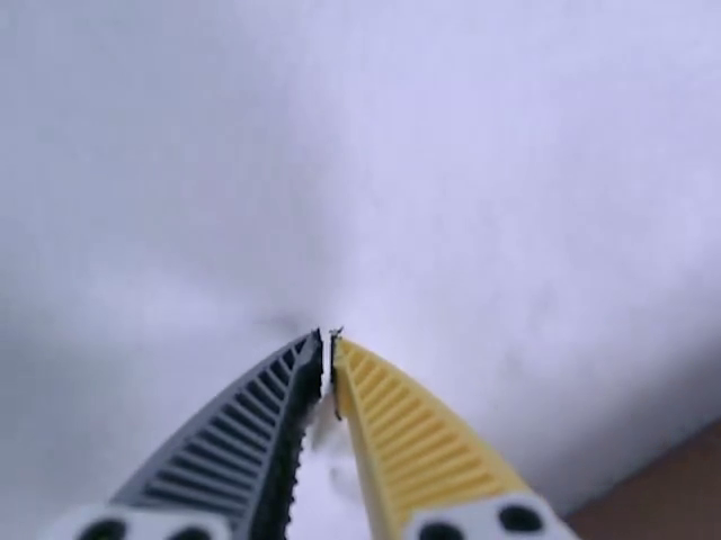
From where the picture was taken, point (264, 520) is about eight centimetres away.
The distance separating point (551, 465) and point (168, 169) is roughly fourteen centimetres.
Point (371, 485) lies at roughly nine centimetres from the camera.
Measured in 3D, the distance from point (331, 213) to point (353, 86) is three centimetres.
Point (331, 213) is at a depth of fourteen centimetres.
